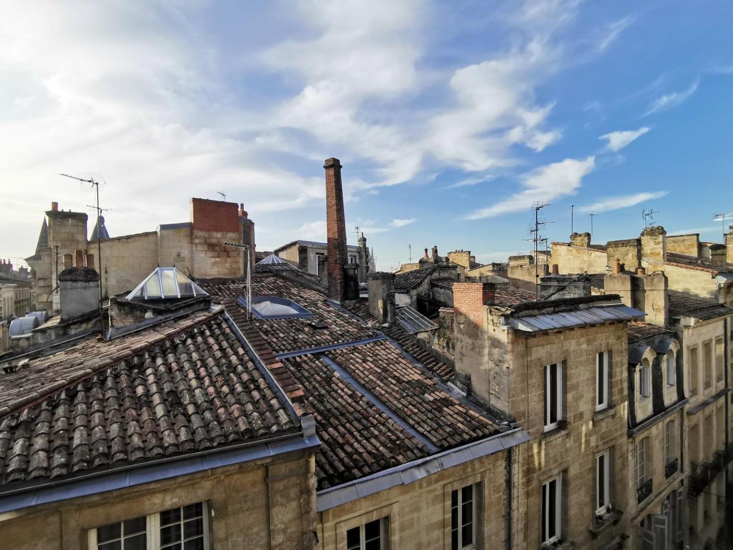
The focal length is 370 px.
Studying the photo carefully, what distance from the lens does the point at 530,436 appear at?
8.53 m

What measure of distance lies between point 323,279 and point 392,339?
24.6ft

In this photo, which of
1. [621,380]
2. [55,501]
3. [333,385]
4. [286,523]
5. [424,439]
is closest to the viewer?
[55,501]

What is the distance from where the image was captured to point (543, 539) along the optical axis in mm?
9211

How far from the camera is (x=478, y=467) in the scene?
771 centimetres

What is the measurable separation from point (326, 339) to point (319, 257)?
8837mm

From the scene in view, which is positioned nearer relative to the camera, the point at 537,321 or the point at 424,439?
the point at 424,439

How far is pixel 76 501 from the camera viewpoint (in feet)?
13.1

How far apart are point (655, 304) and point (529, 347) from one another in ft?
30.1

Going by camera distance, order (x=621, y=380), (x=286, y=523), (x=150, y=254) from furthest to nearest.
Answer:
(x=150, y=254) > (x=621, y=380) > (x=286, y=523)

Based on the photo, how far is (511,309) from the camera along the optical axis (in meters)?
8.63

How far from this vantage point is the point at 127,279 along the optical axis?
1720 centimetres

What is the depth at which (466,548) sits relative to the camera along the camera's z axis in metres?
7.73

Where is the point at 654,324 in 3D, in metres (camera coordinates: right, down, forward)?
(11.04, 1.90, 14.34)

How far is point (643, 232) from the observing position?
20859mm

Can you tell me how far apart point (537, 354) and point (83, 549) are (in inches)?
346

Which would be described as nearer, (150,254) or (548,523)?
(548,523)

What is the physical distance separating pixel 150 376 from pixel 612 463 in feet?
40.9

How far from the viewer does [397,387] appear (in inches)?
362

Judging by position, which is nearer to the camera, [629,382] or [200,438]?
[200,438]

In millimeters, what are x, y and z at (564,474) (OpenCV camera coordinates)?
(5097, 5124, 9633)

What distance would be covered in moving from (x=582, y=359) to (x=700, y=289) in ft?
44.1

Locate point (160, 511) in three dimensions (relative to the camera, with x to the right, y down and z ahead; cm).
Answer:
(-249, 286, 454)
